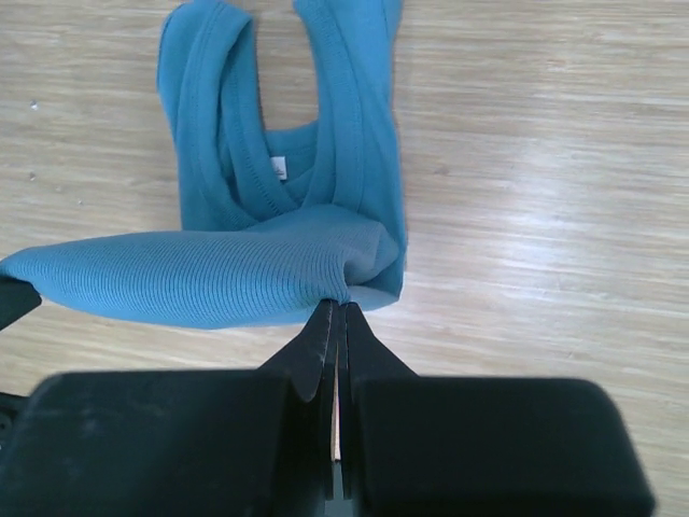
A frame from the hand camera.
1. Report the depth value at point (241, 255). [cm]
16.3
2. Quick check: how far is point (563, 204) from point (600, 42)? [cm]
9.6
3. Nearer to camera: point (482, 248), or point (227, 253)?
point (227, 253)
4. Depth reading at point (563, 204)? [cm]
27.1
